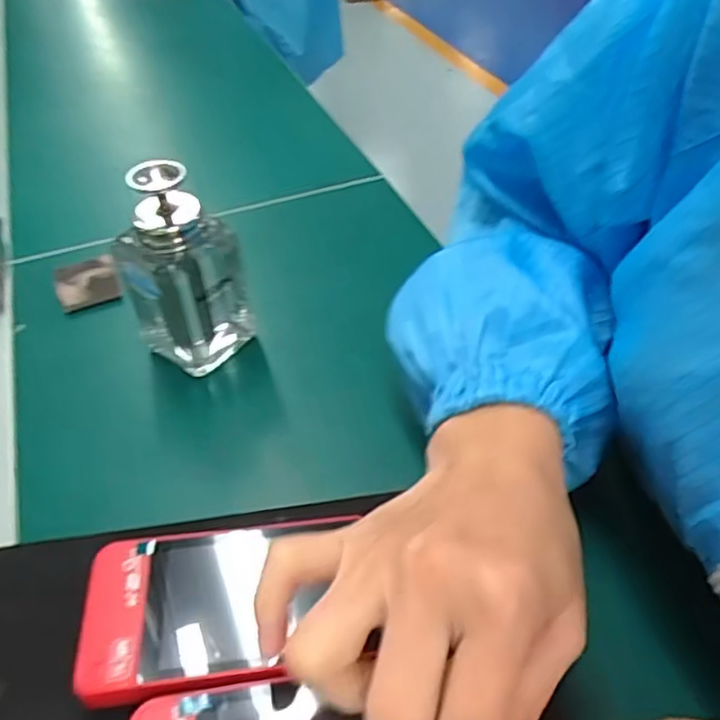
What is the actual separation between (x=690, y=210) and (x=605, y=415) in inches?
3.72

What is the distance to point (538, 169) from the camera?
0.997 feet

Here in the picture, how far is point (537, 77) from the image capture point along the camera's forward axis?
0.31 m

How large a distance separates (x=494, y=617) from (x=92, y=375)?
29.9cm

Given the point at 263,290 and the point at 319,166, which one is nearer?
the point at 263,290

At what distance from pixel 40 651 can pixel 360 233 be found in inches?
13.27

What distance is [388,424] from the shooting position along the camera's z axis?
376 mm

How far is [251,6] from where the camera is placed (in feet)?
3.98

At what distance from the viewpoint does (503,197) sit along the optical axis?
1.118ft

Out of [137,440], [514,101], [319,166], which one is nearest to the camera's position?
[514,101]

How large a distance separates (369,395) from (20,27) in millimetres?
868

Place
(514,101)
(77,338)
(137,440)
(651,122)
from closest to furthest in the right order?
(651,122) → (514,101) → (137,440) → (77,338)

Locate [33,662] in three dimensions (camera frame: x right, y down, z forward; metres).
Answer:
(-0.132, 0.123, 0.261)

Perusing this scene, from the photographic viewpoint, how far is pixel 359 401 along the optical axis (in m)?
0.39

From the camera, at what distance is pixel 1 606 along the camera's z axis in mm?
279

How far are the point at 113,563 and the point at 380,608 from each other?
12.6cm

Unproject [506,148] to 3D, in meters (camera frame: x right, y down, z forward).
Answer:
(0.072, -0.104, 0.315)

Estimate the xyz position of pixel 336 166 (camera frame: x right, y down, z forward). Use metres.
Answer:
(-0.038, -0.315, 1.045)

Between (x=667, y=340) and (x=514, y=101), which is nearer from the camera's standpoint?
(x=667, y=340)

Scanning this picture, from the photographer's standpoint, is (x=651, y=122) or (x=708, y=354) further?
(x=651, y=122)

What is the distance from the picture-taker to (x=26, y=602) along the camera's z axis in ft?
0.92

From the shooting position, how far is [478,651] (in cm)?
18.7

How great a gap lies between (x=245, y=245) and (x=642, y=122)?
0.29 meters
